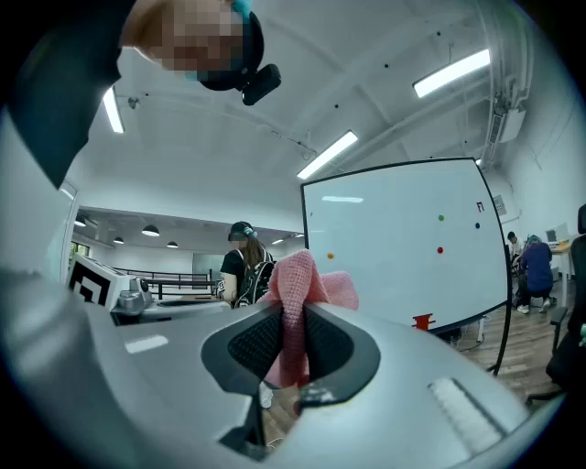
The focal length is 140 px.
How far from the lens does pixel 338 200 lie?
2.433ft

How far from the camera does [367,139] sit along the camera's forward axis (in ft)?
7.85

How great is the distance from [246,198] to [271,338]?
12.335ft

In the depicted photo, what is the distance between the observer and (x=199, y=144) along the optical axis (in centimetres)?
237.5

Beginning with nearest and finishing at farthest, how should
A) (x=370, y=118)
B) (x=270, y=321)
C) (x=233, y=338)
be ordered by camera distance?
(x=233, y=338)
(x=270, y=321)
(x=370, y=118)

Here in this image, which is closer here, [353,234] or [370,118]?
[353,234]

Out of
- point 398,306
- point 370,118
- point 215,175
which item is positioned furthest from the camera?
point 215,175

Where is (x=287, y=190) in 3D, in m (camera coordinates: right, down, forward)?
(-0.165, -1.242, 4.146)

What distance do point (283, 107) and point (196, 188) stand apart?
2.58 meters

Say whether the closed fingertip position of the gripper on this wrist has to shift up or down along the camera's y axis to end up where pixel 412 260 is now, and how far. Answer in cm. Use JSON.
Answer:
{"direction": "down", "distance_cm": 8.3}

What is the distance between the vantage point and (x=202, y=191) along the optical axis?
2.93m

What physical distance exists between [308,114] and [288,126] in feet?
1.45

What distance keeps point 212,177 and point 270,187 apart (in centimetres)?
156.8

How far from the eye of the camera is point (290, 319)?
0.312ft

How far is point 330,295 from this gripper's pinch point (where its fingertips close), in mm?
42

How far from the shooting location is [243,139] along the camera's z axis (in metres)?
2.47

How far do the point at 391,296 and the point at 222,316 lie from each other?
28.37 inches

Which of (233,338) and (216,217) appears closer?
(233,338)

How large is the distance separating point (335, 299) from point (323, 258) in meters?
0.60

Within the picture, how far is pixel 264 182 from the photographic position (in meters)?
3.72

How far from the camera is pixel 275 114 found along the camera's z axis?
2036 millimetres

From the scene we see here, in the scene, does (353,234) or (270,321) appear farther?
(353,234)

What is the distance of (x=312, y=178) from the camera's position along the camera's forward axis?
3.56m

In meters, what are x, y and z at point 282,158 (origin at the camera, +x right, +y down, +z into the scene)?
(-0.256, -1.712, 3.045)

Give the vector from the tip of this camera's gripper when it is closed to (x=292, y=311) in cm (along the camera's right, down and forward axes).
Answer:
(0.6, 0.8, -1.0)

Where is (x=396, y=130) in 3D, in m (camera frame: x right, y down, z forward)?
(1.996, -1.947, 1.946)

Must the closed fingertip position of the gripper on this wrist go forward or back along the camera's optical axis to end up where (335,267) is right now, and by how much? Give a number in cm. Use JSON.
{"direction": "forward", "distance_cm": 56.1}
